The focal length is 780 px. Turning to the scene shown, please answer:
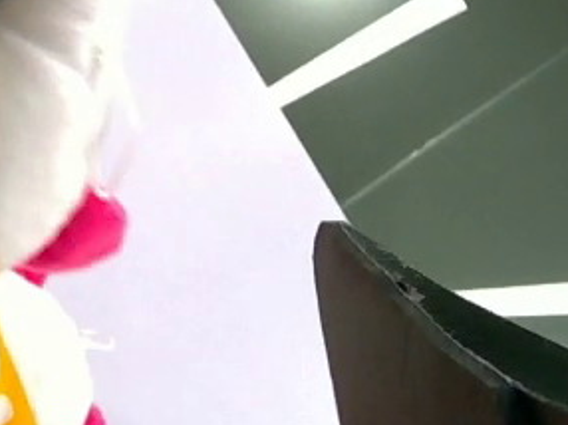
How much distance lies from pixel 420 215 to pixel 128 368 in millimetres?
1284

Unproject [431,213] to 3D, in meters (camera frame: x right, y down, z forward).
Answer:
(0.351, -0.003, 1.993)

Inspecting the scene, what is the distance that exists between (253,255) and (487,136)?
1275 mm

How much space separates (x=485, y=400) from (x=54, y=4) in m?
0.134

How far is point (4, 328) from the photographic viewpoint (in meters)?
0.383

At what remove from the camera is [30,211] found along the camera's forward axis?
18.6 centimetres

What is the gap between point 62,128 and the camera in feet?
0.599

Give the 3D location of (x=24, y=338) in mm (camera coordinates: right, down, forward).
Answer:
(-131, 64, 387)

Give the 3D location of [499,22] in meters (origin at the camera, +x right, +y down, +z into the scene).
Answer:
(0.545, -0.490, 2.066)

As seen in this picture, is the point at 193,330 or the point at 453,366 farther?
the point at 193,330

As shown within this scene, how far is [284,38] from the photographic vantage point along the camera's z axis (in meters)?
2.128

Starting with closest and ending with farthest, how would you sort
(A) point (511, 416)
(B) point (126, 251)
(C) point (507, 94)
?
1. (A) point (511, 416)
2. (B) point (126, 251)
3. (C) point (507, 94)

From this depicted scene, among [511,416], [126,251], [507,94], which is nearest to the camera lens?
[511,416]

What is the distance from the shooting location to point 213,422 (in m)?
0.848

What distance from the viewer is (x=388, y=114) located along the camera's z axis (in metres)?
2.093

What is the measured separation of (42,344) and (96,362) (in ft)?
1.381

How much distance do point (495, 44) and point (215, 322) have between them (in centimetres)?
144.8

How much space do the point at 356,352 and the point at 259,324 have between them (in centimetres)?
76.7

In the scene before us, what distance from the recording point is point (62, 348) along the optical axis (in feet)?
1.310

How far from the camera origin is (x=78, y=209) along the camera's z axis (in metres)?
0.209

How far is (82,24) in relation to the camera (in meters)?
0.179
